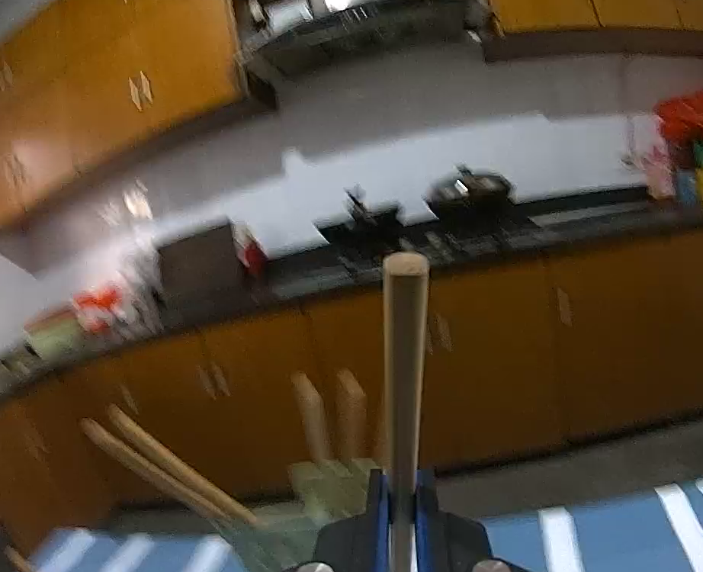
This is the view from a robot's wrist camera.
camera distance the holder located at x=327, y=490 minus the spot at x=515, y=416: -1.10 metres
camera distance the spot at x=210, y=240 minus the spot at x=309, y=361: 0.54 metres
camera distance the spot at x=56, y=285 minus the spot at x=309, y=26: 0.87 metres
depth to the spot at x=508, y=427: 1.47 metres
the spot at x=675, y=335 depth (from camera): 1.31 metres
